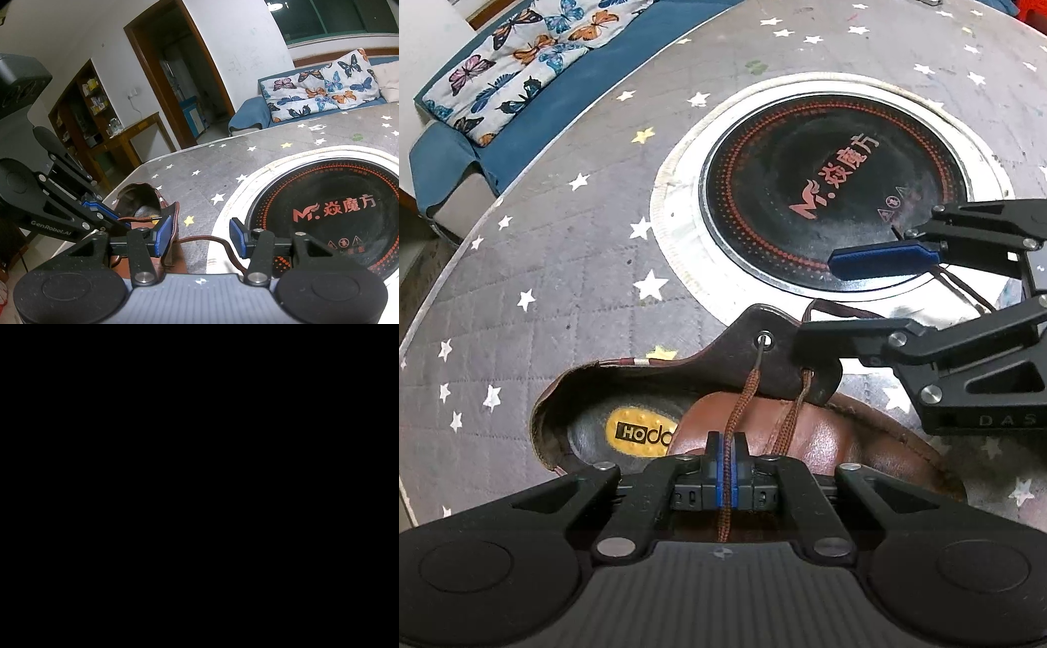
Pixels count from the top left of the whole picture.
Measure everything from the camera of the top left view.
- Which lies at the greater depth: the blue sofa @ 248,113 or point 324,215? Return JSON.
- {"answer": "blue sofa @ 248,113"}
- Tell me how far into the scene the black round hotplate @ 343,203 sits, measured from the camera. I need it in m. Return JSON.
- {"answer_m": 0.184}
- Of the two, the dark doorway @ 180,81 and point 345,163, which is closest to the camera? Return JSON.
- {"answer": "point 345,163"}
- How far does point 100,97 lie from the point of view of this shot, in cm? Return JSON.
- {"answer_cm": 292.5}
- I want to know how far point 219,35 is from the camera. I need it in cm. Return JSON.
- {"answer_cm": 167.7}
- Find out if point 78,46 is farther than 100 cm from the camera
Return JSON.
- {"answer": true}
